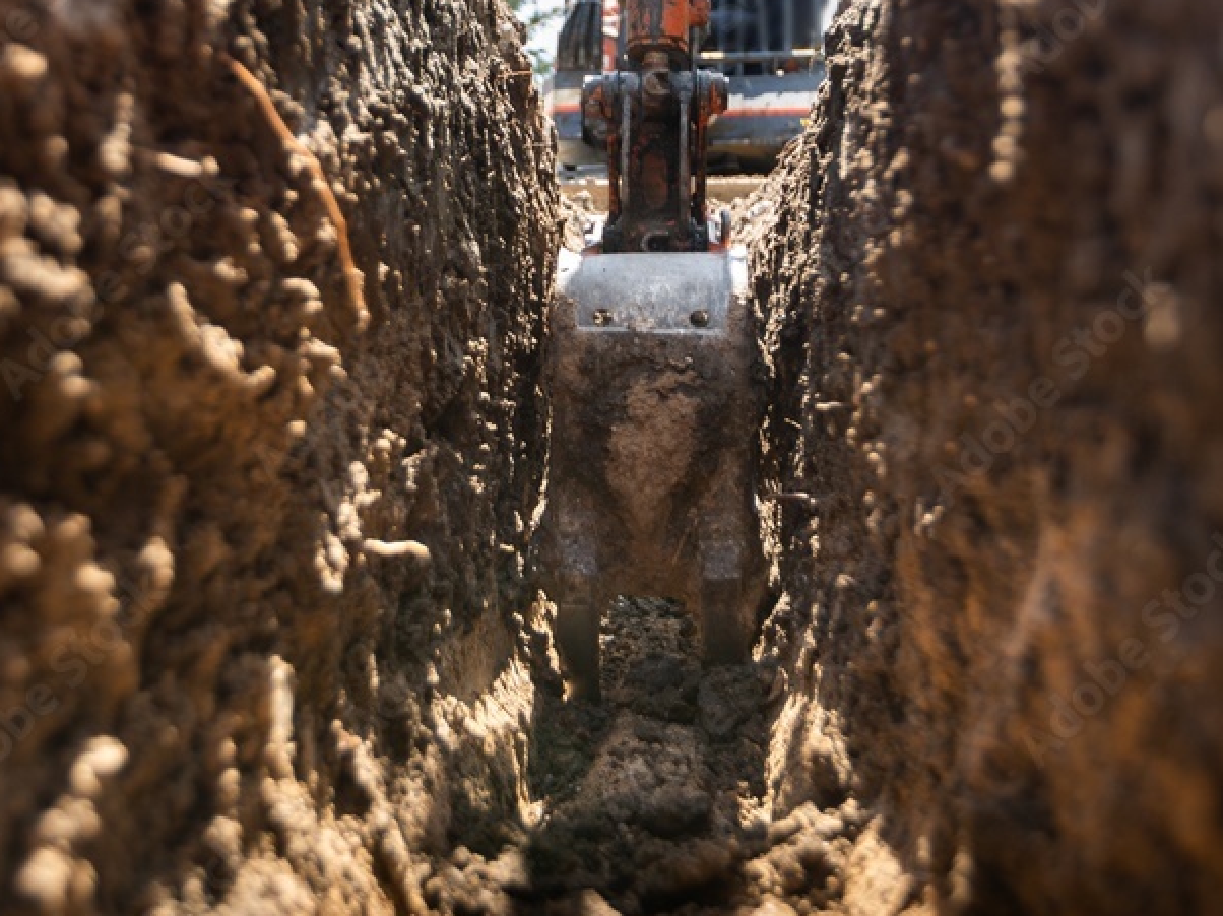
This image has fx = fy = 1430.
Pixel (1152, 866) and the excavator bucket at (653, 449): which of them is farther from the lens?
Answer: the excavator bucket at (653, 449)
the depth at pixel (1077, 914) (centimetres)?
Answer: 88.8 centimetres
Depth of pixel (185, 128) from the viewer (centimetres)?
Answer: 103.7 centimetres
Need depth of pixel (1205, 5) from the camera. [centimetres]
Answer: 76.8 centimetres
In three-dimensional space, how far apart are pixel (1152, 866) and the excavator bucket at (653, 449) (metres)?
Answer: 1.197 metres
